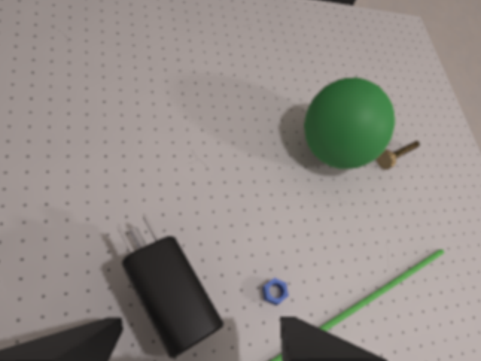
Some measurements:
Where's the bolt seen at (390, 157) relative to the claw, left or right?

right

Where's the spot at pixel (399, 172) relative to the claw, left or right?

right

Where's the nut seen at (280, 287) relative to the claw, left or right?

right

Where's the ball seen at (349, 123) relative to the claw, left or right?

right

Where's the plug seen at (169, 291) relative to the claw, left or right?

left

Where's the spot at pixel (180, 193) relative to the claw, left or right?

left

